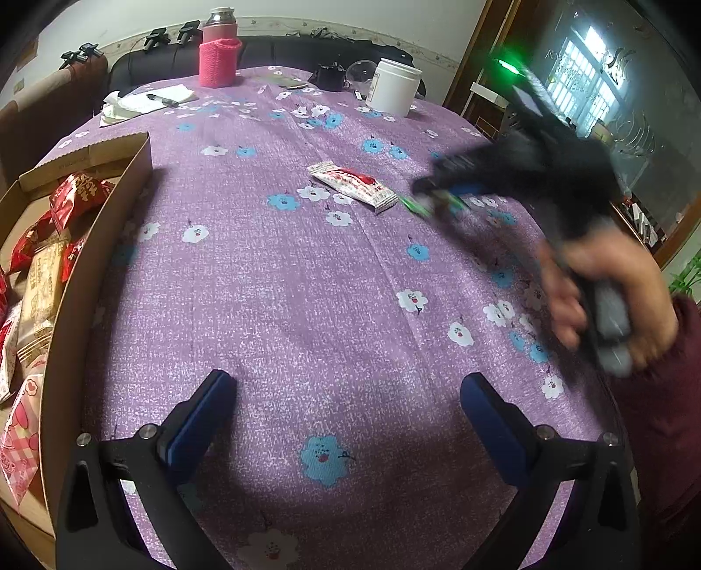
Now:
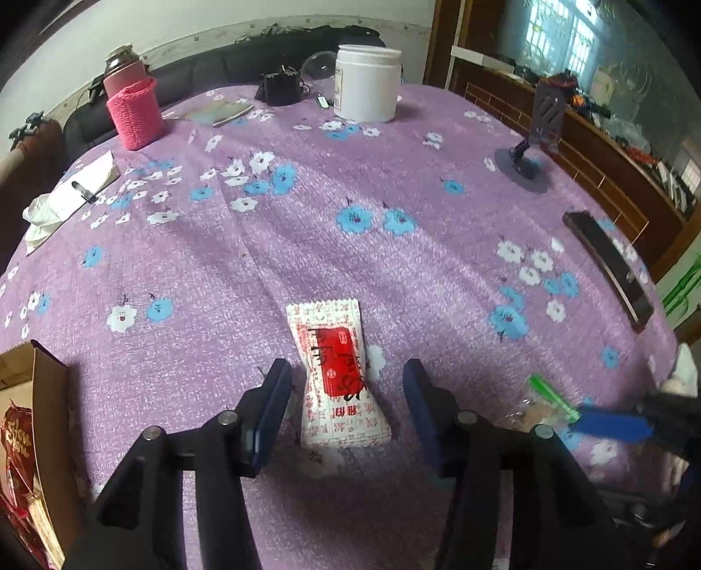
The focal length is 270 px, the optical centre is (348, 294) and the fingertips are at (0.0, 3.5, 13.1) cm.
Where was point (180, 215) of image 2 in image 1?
[262, 121]
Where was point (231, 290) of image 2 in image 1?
[298, 151]
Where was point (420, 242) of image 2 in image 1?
[408, 164]
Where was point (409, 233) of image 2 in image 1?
[402, 158]
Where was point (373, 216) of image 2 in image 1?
[384, 147]
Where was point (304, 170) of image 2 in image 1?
[348, 119]
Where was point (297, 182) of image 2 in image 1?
[342, 123]
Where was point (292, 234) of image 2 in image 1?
[335, 143]
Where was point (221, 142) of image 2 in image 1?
[291, 95]
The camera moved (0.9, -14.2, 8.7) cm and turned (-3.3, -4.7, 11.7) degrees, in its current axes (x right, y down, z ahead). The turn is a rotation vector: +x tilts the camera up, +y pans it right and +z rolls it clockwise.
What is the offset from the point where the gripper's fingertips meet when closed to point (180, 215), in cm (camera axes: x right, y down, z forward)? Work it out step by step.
Same point in image 1: (262, 121)
Lens distortion: too large to triangulate
Depth ≈ 18.0 cm
Right of the camera ≈ -13.5 cm
Down from the camera ≈ -6.3 cm
Offset = (right, down, depth) - fingertips = (-13.5, -6.3, 18.0) - (0.0, 3.5, 13.1) = (-13.5, -9.8, 4.9) cm
Between the fingers? no
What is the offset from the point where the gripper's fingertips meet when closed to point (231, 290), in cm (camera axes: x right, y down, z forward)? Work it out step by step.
Same point in image 1: (298, 151)
Lens distortion: too large to triangulate
Depth ≈ 15.0 cm
Right of the camera ≈ -7.0 cm
Down from the camera ≈ -0.3 cm
Offset = (right, down, depth) - fingertips = (-7.0, -0.3, 15.0) - (0.0, 3.5, 13.1) = (-7.0, -3.8, 1.9) cm
Between the fingers? no
